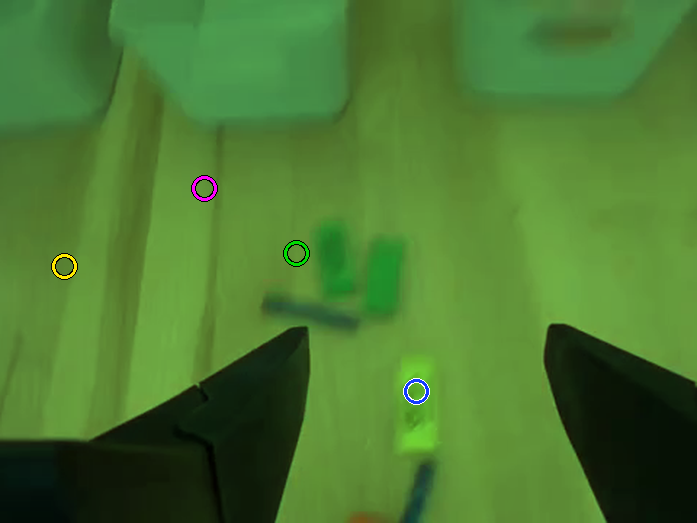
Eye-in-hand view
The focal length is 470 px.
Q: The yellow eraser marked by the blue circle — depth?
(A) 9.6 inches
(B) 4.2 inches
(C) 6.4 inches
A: A
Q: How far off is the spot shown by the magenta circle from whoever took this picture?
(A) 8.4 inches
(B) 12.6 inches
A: B
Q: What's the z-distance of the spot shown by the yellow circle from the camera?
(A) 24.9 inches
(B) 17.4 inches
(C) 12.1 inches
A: C
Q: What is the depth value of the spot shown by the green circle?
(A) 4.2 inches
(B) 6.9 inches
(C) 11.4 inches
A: C
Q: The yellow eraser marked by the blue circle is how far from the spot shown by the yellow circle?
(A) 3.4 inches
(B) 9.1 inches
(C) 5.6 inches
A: B
